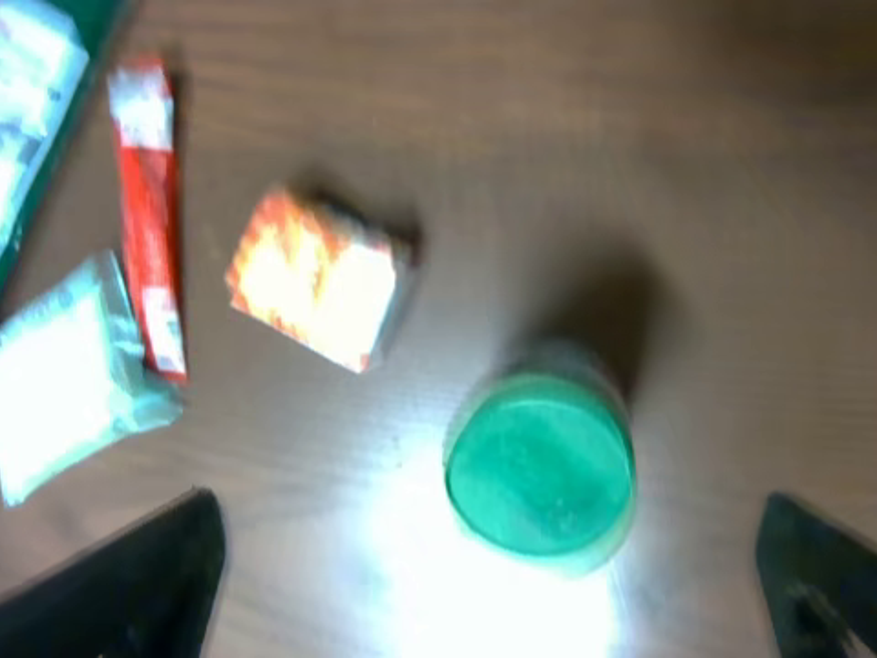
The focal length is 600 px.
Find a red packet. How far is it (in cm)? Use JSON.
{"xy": [137, 92], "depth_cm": 29.4}
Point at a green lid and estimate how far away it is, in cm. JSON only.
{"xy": [539, 485], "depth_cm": 18.5}
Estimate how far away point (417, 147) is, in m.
0.28
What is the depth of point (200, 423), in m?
0.32
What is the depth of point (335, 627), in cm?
31.3
